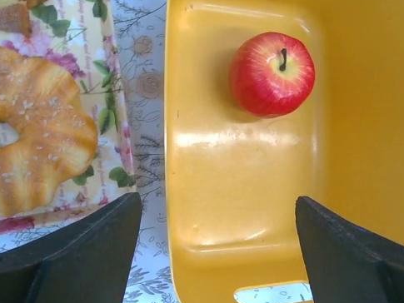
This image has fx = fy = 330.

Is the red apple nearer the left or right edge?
Right
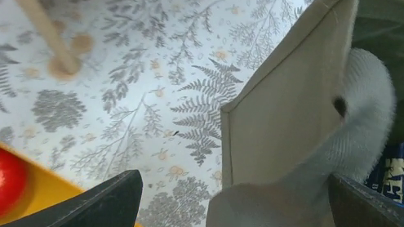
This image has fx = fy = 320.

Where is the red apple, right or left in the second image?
Left
